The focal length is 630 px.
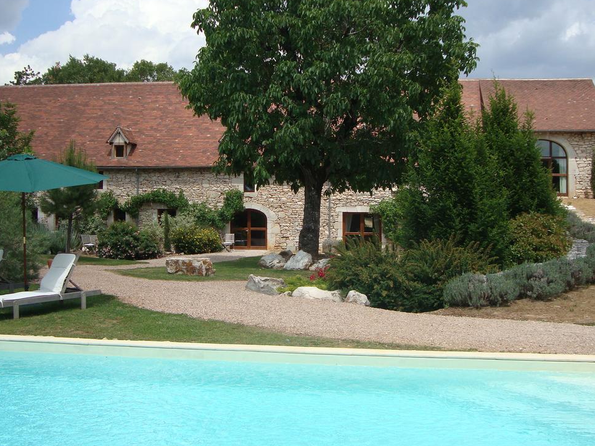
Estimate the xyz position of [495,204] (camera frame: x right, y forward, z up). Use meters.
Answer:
(4.15, 13.28, 0.40)

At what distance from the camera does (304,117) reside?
694 inches

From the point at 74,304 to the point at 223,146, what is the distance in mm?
8297

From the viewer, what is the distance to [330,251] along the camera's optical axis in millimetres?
21279

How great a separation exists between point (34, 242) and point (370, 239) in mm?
7287

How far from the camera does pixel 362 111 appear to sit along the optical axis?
60.4 ft

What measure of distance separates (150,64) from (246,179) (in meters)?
28.8

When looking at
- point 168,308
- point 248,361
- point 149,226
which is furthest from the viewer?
point 149,226

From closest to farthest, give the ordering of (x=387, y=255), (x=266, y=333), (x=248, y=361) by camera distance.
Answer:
(x=248, y=361) < (x=266, y=333) < (x=387, y=255)

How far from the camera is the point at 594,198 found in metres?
29.6

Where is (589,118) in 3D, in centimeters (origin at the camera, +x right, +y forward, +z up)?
(1376, 2973, 492)

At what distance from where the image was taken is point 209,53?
17.8m

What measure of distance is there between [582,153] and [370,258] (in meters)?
21.5

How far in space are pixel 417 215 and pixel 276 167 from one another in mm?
6447

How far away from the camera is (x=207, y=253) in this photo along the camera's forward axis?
25.1 meters

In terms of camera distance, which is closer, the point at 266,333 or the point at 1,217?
the point at 266,333

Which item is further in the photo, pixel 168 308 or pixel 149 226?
pixel 149 226

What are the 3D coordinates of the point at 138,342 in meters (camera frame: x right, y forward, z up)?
(-1.84, 7.35, -1.38)

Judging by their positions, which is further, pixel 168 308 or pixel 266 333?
pixel 168 308

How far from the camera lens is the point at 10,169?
10.1 m

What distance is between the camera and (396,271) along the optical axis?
11.3m

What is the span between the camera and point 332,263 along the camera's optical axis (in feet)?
41.1

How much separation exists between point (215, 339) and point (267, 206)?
19069 mm
